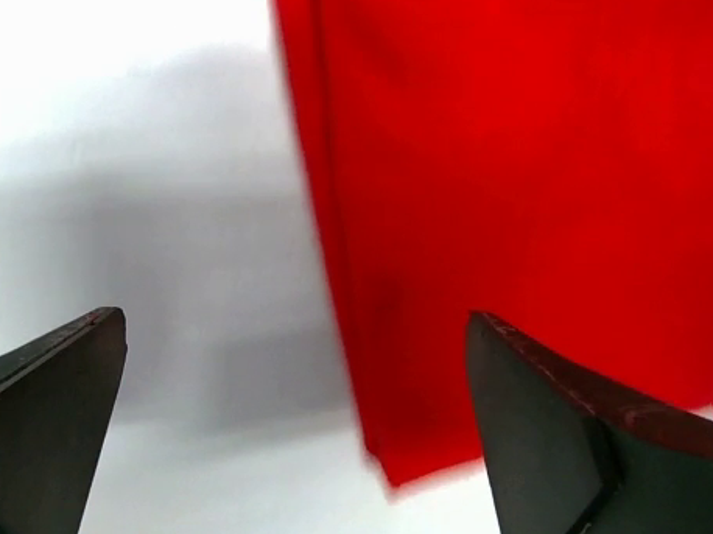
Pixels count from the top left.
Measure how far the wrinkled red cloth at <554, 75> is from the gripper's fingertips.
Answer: 0.115 m.
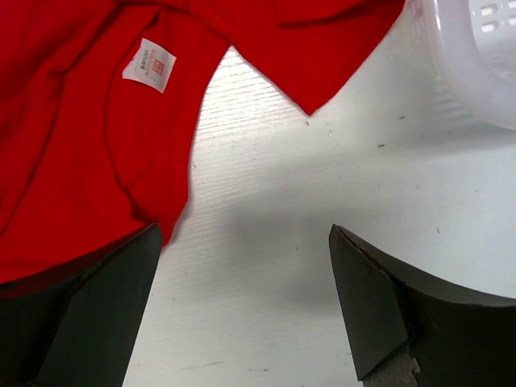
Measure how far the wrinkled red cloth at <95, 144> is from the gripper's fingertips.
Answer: 0.135 m.
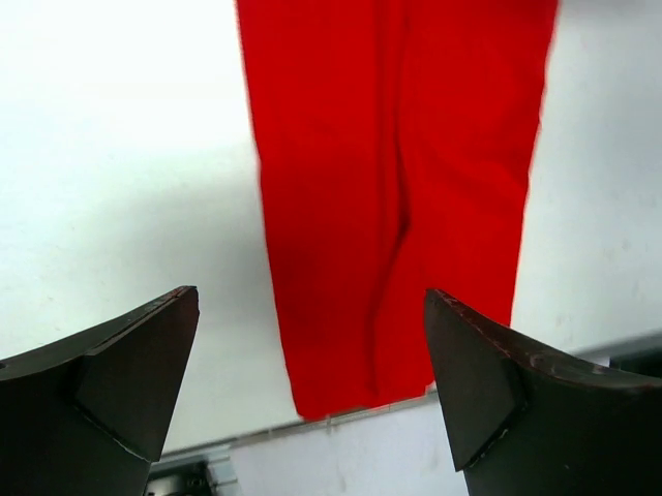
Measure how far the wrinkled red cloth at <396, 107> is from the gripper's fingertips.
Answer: 0.183 m.
